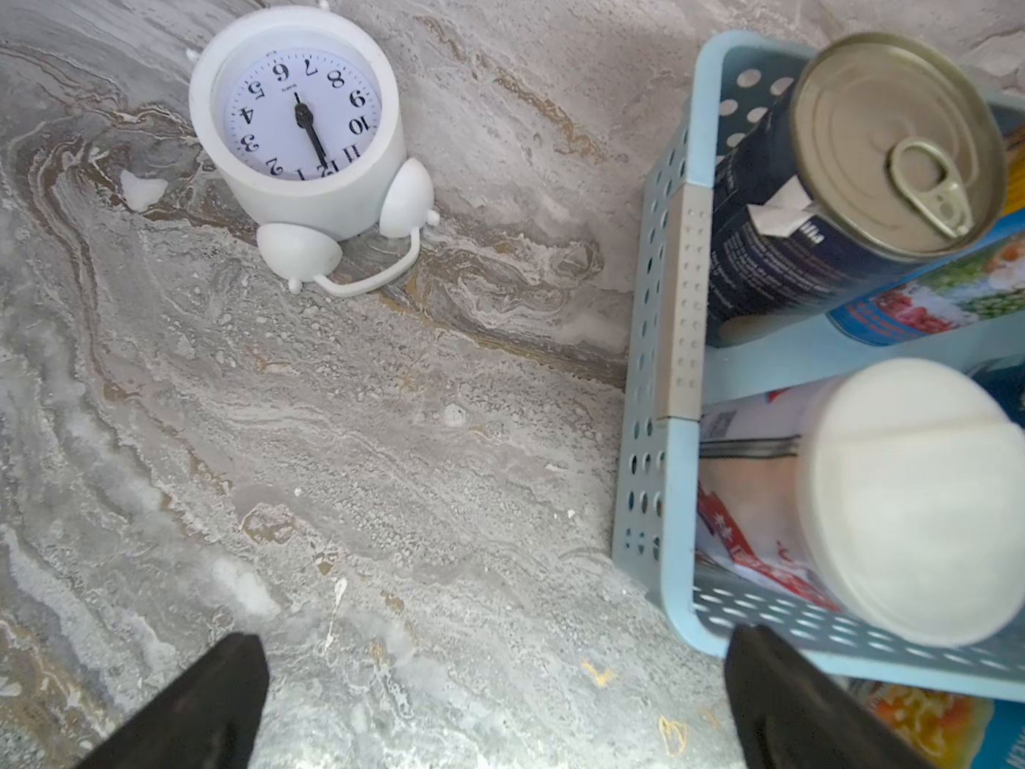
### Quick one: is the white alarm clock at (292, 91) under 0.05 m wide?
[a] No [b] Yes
[a]

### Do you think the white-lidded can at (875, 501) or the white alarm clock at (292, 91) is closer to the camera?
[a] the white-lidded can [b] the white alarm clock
[a]

